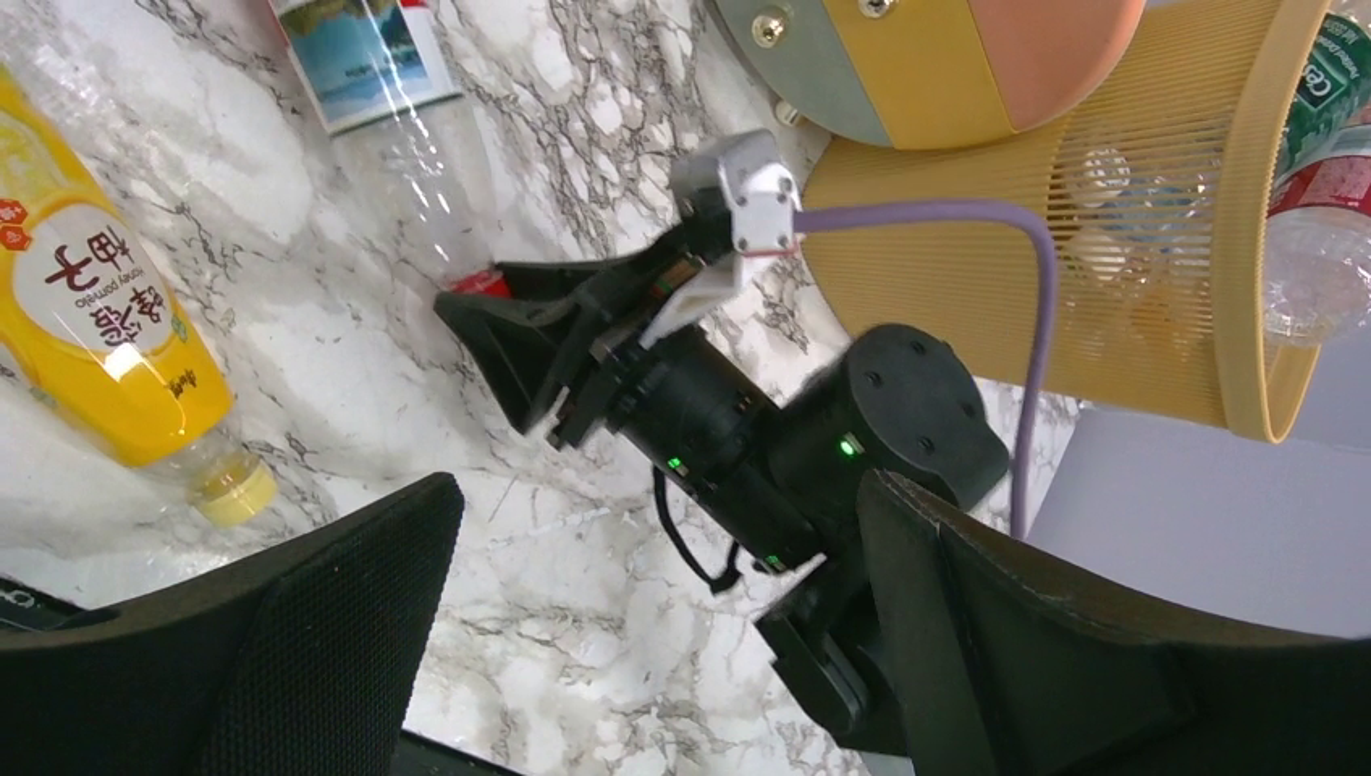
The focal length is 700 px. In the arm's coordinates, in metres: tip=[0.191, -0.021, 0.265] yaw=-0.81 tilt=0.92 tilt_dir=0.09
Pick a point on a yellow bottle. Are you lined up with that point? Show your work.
Yellow bottle: at (102, 346)
Spot straight below the gripper: (336, 352)
Gap right in the image ≈ -0.090 m
Gap up in the image ≈ 0.016 m
Image right, in the arm's axes = (cos(yaw), sin(yaw)) = (cos(-0.81), sin(-0.81)) = (0.689, -0.724)
Image up, in the arm's axes = (-sin(yaw), cos(yaw)) = (0.724, 0.689)
Move = gap right · image right + gap up · image up = -0.090 · (0.689, -0.724) + 0.016 · (0.724, 0.689) = (-0.050, 0.076) m
Target = tip + move = (0.191, -0.021) + (-0.050, 0.076) = (0.141, 0.055) m
Distance to move = √((-0.050)² + 0.076²) = 0.091 m
Lined up (within 0.02 m)? 0.091 ≥ 0.02, so no
